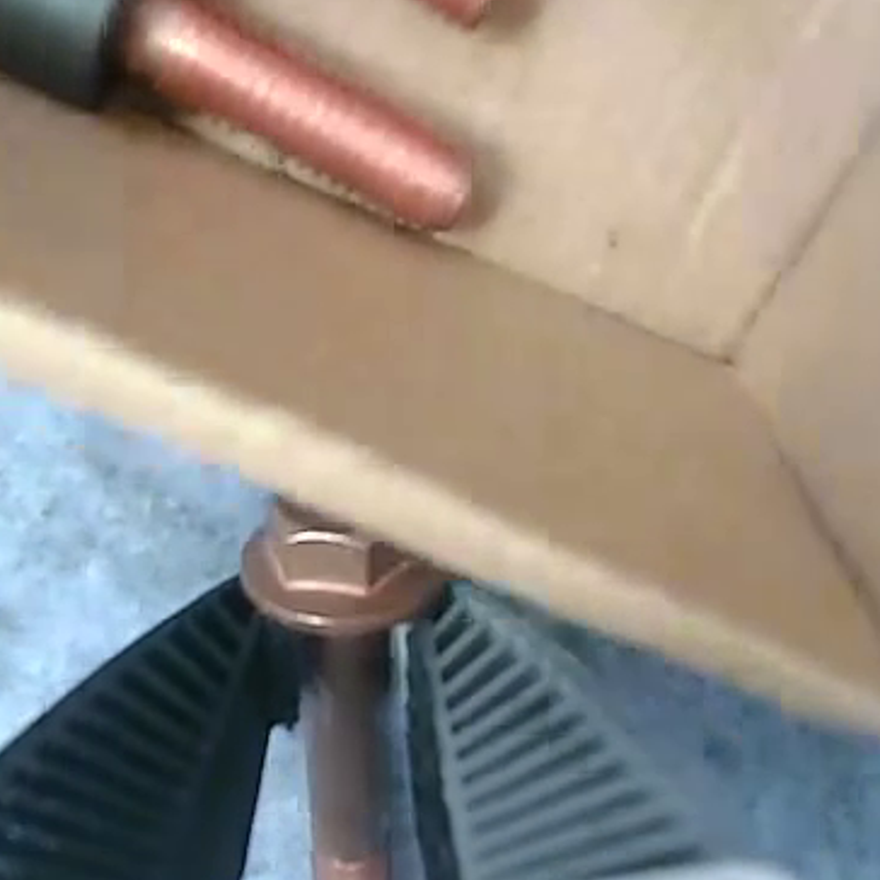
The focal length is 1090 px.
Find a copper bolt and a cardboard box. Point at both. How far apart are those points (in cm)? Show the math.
Copper bolt: at (187, 49), depth ≈ 9.2 cm
Cardboard box: at (760, 390), depth ≈ 10.1 cm
Difference across the image ≈ 5.9 cm
Depth difference = 10.1 − 9.2 = 0.9 cm
Distance = √(difference across the image² + depth difference²) = √(5.9² + 0.9²) = 6.0 cm
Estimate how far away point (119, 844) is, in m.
0.088
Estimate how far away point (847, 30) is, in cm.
9.7
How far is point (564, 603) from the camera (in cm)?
6.4
